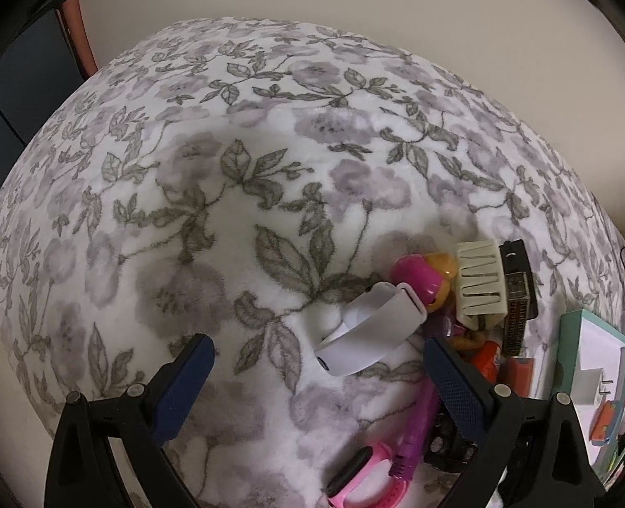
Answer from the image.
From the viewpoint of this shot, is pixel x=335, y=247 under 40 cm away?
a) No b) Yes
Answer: b) Yes
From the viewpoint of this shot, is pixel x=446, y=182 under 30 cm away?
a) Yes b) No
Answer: a) Yes
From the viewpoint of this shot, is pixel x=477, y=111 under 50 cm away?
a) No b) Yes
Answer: b) Yes
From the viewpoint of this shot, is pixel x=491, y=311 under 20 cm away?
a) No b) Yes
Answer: b) Yes
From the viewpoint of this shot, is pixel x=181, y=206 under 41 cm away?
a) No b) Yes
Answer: b) Yes
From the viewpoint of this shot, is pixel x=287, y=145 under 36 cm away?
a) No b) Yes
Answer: b) Yes
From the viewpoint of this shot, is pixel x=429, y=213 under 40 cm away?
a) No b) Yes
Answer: b) Yes
